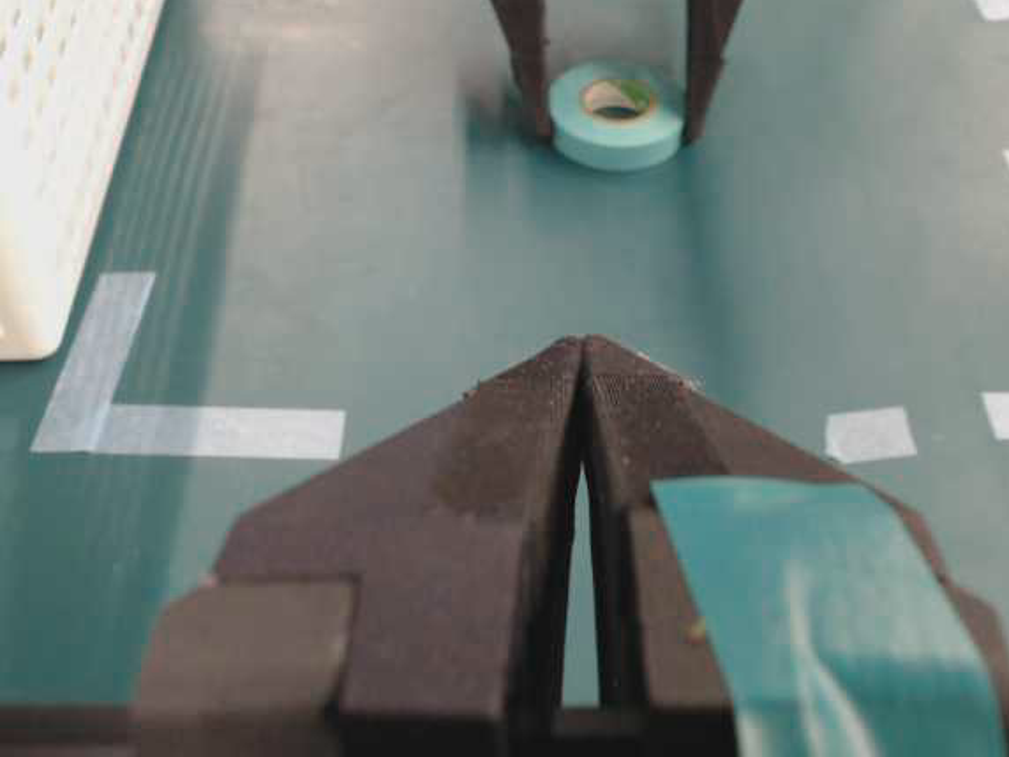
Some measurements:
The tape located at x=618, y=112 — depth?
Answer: 16.8 in
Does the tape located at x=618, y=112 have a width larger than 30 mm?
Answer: yes
